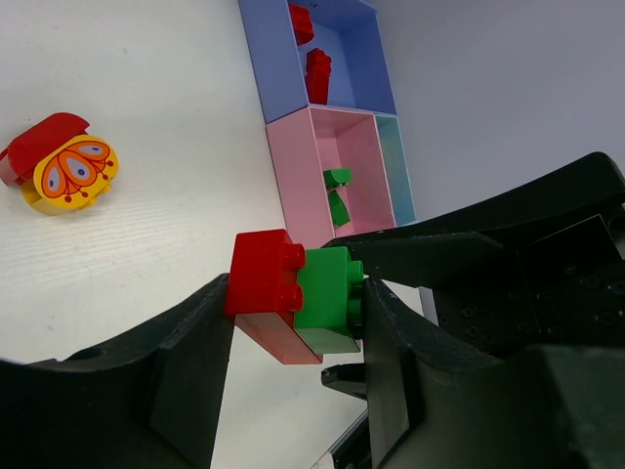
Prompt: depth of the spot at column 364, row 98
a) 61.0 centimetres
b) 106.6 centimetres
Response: a

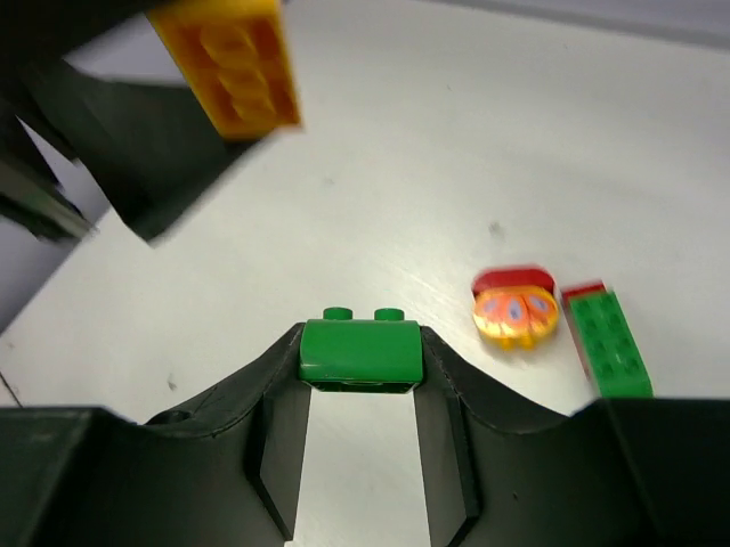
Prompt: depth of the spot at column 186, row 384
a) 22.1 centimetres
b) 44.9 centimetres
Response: b

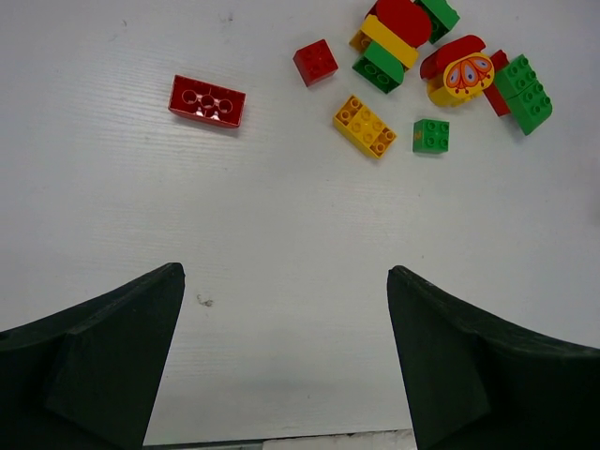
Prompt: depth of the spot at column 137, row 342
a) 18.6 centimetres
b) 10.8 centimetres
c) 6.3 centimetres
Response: b

